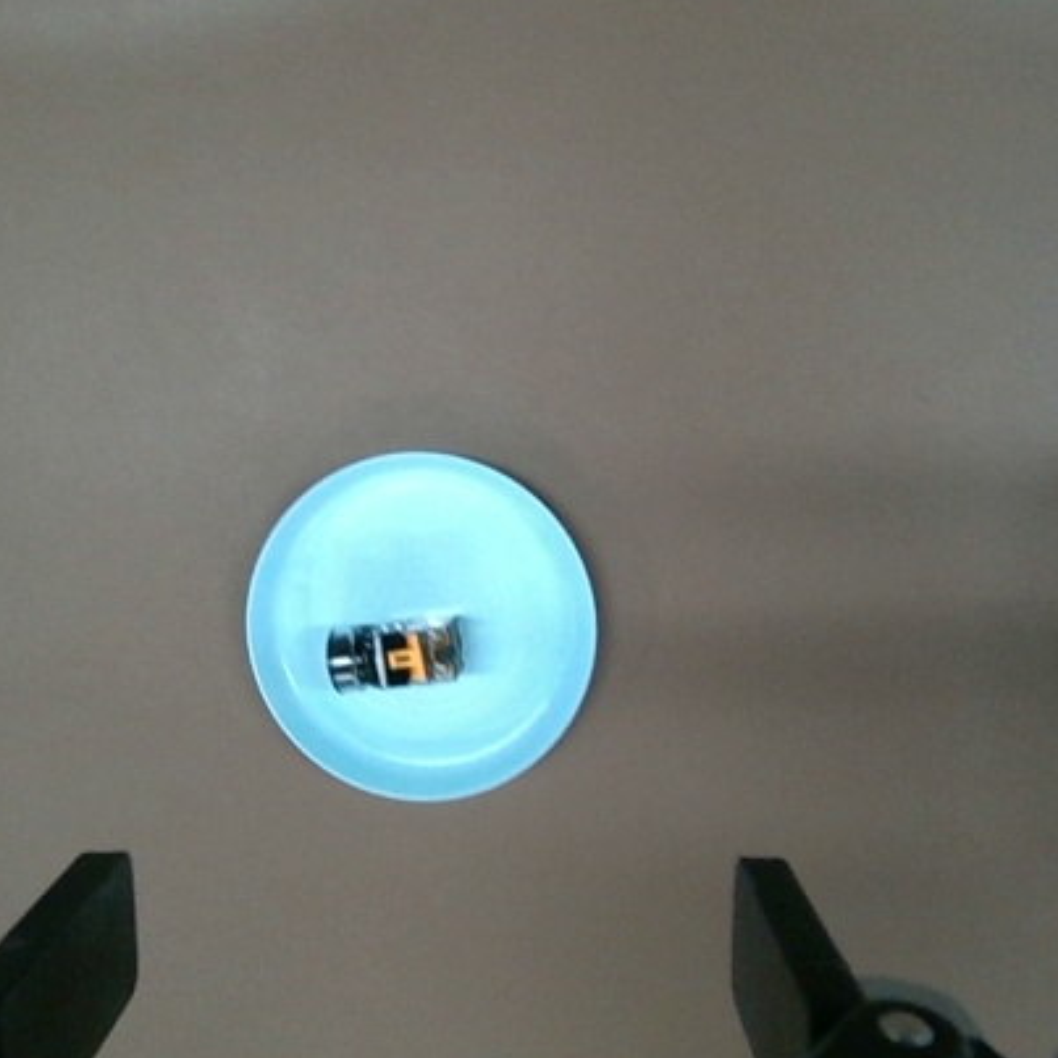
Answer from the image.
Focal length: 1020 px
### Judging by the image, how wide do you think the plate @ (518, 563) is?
Around 18.6cm

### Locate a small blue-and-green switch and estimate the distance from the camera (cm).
No small blue-and-green switch in this image

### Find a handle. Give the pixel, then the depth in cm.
Not in view

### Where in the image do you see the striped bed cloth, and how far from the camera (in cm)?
Striped bed cloth not visible

